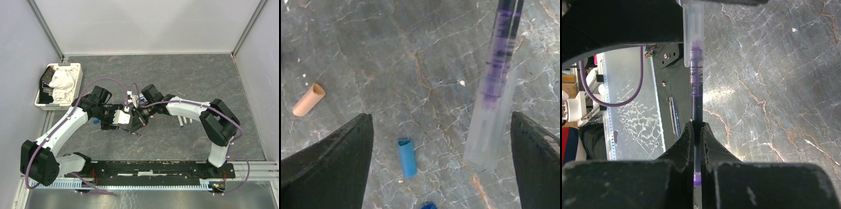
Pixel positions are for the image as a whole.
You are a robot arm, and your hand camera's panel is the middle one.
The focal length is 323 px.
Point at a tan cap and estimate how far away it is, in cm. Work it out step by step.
Location: (308, 99)
Opposite edges: (295, 116), (321, 86)
Apparent span = √((321 - 295)² + (116 - 86)²) = 40 px
Physical span ≈ 3.4 cm
Depth = focal length · physical span / apparent span = 323 · 3.4 / 40 = 27.5 cm
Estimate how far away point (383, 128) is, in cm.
26.7
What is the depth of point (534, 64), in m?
0.230
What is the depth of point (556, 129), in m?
0.242
